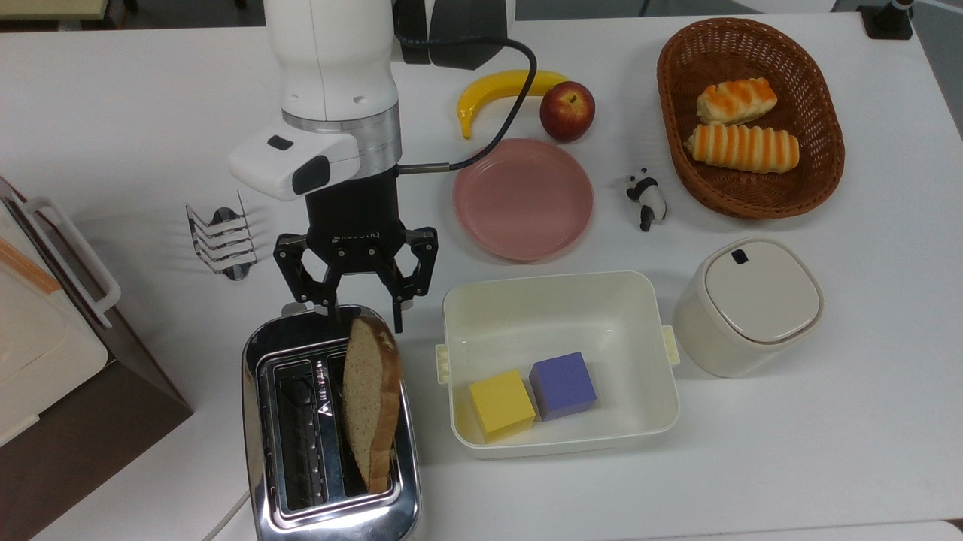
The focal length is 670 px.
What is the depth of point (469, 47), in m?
0.524
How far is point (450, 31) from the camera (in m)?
0.515
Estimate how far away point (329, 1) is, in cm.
42.8
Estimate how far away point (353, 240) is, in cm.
56.8
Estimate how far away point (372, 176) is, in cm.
52.9
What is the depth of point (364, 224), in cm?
53.2
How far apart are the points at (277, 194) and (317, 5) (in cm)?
12.7
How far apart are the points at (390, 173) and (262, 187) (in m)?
0.105
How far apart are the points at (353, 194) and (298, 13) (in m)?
0.136
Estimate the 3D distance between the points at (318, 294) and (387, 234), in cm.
9.1
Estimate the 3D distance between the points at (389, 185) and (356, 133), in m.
0.063
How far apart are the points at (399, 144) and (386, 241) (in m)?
0.090
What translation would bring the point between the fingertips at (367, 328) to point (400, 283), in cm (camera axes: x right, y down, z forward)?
3.4, -4.3, -2.4
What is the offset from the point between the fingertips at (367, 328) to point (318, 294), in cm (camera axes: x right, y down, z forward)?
-3.8, -3.4, -3.6
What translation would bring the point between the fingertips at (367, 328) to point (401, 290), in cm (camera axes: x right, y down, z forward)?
3.7, -3.8, -3.7
